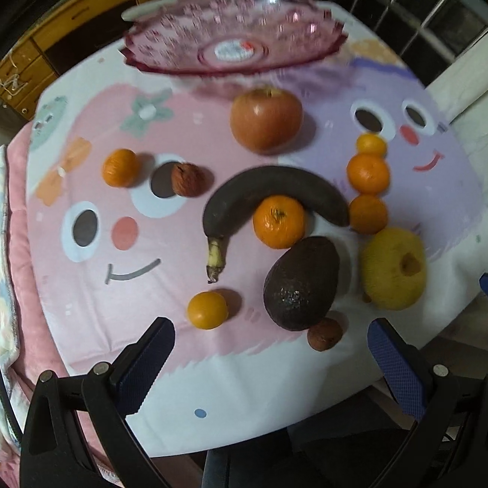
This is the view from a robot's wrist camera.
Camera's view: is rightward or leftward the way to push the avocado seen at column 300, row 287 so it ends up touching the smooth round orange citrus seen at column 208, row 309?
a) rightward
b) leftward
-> b
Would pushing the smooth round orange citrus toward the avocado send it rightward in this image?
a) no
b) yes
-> b
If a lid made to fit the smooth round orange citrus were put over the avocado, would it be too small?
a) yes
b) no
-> a
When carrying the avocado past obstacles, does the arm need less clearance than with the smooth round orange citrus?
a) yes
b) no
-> b
